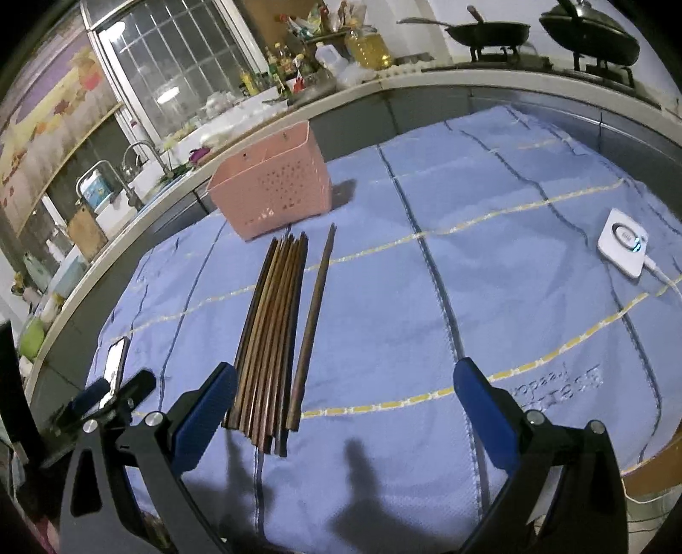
The distance between the lens and point x=460, y=96 is 515mm.
The distance between the lens and the lone chopstick seen at x=314, y=319 is 234mm.
The distance between the lens and the basket seen at x=273, y=191 is 319mm.
The distance between the lens and point x=212, y=258 is 386mm.
The distance between the lens and point x=395, y=336 is 197mm.
